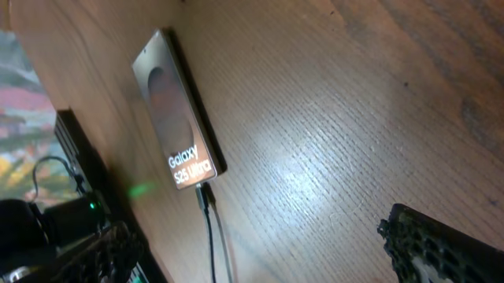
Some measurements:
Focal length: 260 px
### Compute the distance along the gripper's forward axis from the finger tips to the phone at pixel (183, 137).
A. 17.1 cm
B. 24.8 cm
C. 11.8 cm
A. 17.1 cm

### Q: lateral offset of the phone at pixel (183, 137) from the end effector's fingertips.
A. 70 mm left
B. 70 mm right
A. 70 mm left

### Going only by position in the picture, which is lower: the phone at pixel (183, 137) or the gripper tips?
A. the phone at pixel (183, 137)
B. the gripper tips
B. the gripper tips

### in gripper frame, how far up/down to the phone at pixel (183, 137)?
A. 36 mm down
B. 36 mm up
A. 36 mm down

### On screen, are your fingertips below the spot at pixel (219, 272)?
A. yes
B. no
B. no

